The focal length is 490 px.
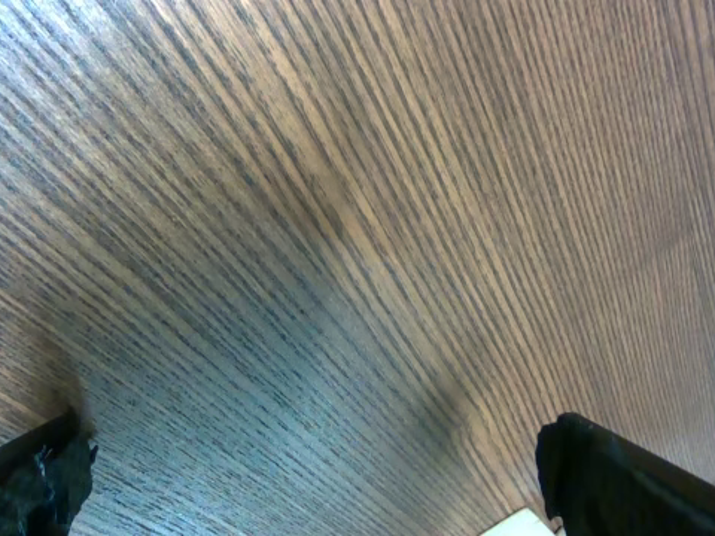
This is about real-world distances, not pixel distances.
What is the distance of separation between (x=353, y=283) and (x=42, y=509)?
0.073 meters

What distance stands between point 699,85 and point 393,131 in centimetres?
9.4

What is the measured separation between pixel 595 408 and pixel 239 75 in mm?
161

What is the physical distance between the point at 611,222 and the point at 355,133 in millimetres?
86

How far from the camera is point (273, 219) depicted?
0.096 metres

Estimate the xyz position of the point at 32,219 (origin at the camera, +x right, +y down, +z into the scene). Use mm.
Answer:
(-55, -8, 77)

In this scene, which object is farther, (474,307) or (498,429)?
(498,429)

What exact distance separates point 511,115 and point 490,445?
10.1 cm

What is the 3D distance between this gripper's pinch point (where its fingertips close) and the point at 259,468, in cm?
3.2

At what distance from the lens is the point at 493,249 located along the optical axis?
4.94 inches

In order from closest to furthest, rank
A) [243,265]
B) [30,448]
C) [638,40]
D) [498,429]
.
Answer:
1. [30,448]
2. [243,265]
3. [638,40]
4. [498,429]

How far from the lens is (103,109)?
7.6 cm

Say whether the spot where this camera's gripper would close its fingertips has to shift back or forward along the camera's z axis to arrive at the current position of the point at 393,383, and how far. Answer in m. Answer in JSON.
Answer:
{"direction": "forward", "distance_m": 0.033}

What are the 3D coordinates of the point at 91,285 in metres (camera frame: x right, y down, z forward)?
(-0.049, 0.003, 0.085)

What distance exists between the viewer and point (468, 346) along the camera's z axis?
0.135 meters

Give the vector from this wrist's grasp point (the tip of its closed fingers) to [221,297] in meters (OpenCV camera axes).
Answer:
(-0.019, -0.028, 0.002)

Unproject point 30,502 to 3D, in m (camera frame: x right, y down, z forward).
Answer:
(-0.054, 0.039, 0.074)

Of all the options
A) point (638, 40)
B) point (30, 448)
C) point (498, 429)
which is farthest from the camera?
point (498, 429)

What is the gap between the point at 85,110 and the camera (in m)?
0.075

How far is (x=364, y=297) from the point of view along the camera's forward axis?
4.44 inches

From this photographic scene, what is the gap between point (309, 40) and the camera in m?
0.087

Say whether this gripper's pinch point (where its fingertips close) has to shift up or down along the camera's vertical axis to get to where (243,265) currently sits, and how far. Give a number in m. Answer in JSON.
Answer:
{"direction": "up", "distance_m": 0.034}

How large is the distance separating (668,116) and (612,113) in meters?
0.022

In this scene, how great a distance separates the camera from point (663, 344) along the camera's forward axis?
17.9 cm

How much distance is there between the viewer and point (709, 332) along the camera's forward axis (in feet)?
0.623

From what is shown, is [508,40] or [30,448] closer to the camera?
[30,448]
